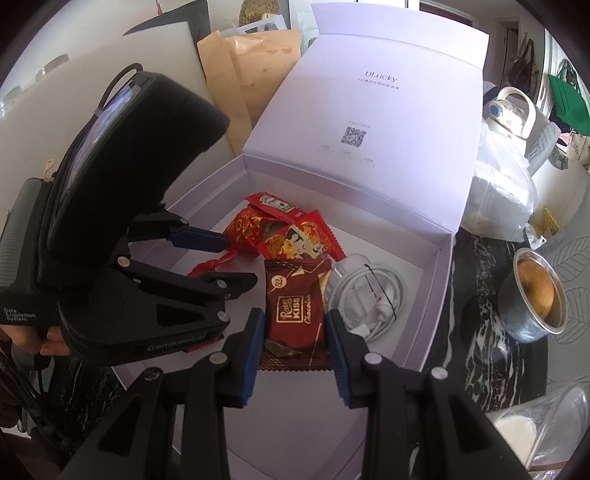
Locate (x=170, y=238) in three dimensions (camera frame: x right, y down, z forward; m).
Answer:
(-0.090, -0.013, 0.149)

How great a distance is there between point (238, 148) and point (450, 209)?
24.5 cm

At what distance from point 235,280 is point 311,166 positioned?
0.121 metres

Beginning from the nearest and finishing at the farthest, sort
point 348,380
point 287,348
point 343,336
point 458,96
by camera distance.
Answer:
1. point 348,380
2. point 343,336
3. point 287,348
4. point 458,96

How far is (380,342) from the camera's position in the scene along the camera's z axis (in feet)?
0.517

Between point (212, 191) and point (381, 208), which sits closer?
point (381, 208)

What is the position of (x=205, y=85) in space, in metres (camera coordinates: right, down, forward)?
(-0.106, -0.203, 0.200)

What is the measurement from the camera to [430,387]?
0.057 m

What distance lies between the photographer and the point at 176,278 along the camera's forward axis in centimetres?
10.8

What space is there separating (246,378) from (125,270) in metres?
0.073

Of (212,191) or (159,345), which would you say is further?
(212,191)

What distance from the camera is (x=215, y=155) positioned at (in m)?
0.252

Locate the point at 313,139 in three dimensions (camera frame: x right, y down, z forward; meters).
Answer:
(0.019, -0.110, 0.194)

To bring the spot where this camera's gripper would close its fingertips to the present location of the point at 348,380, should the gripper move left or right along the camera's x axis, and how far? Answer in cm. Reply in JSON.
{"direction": "right", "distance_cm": 1.8}

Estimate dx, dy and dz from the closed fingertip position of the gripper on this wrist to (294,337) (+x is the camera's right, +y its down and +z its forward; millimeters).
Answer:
(-1, 7, -15)

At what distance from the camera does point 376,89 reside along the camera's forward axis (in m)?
0.172

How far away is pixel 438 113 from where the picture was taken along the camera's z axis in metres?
0.149

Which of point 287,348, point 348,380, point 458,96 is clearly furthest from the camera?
point 458,96

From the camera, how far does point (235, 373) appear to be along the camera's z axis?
2.79 inches

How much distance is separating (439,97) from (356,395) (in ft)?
0.824

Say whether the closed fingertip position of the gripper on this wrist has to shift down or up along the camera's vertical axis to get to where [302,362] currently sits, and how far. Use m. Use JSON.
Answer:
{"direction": "down", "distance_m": 0.019}

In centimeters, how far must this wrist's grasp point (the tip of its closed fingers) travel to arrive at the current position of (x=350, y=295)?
5.1

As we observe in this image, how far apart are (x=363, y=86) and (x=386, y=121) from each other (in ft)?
0.177

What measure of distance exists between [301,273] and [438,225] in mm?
116

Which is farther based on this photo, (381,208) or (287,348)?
(381,208)

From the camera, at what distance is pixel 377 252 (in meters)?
0.207

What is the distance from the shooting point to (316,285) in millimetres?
132
